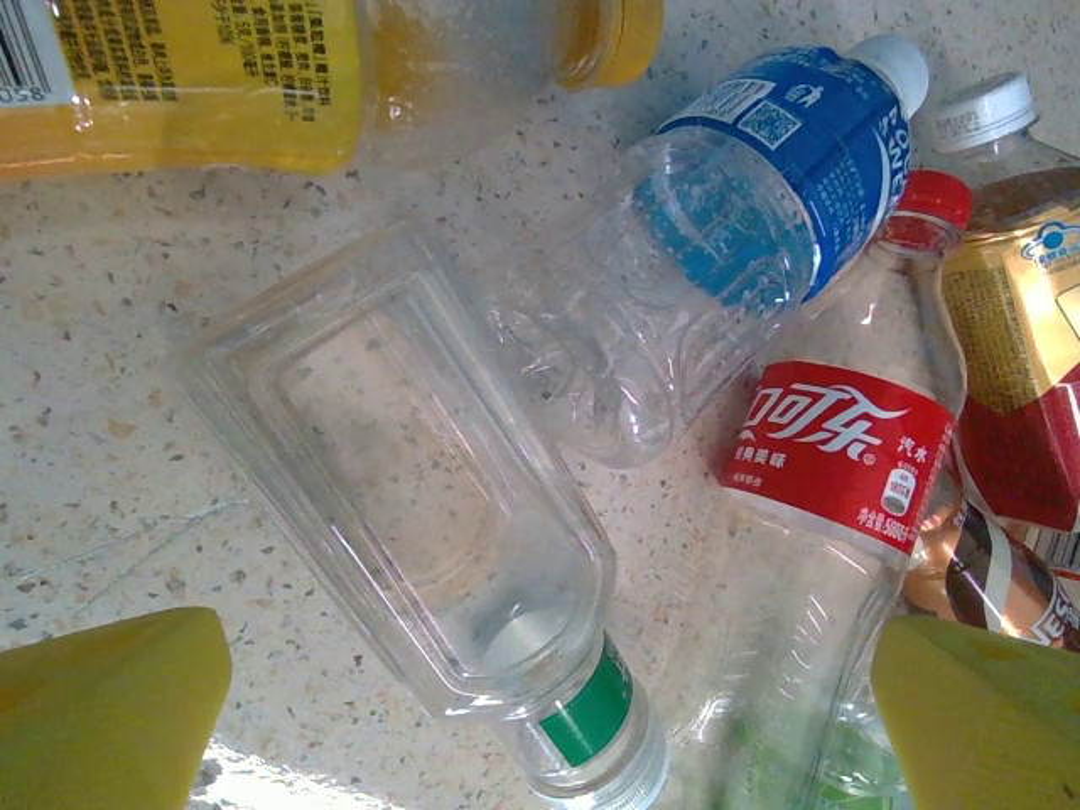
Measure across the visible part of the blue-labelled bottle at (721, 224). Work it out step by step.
True size ≈ 5.7 cm
Edge pixels: (649, 139), (793, 310)
Size in pixels = √((793 − 649)² + (310 − 139)²) = 224 px
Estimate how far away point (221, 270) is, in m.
0.155
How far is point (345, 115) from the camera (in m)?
0.118
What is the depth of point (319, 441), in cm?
16.9
